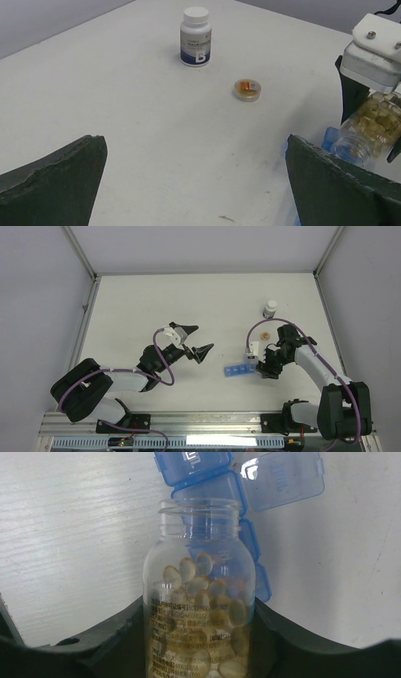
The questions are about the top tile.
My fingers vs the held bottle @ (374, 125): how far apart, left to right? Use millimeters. That's 187mm to the right.
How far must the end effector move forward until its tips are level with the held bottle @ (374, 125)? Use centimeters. 11.1cm or so.
